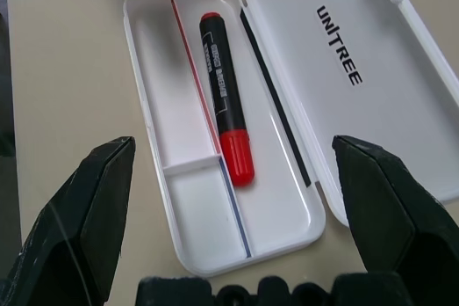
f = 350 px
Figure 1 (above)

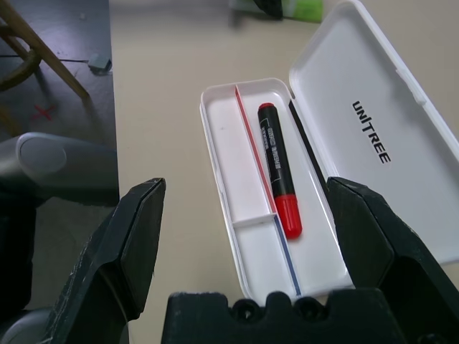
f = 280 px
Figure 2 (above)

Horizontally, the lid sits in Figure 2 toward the right.
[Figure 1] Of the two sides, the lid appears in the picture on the right.
